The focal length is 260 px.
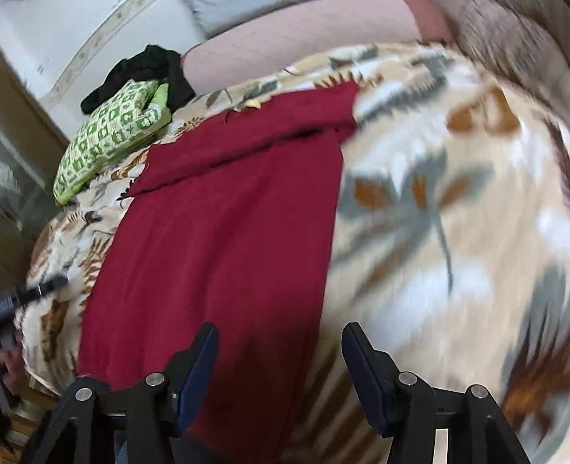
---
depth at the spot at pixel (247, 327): 163 mm.
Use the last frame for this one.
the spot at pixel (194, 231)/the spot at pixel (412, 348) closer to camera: The spot at pixel (412, 348).
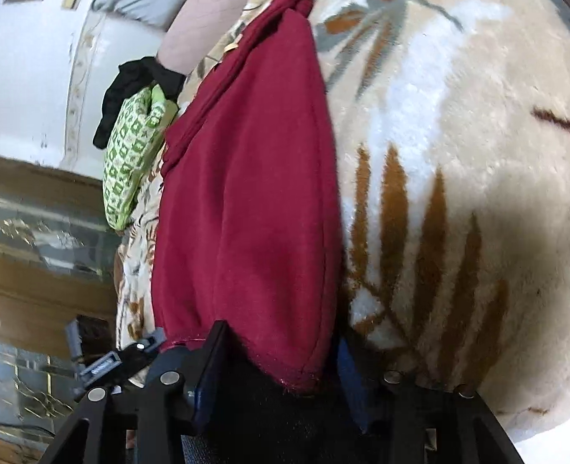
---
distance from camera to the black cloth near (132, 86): 625 mm.
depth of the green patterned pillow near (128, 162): 648 mm.
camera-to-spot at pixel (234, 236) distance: 134 mm.
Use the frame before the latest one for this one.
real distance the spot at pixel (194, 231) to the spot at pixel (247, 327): 122 mm.
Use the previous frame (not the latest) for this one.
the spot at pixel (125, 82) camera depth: 609 mm.
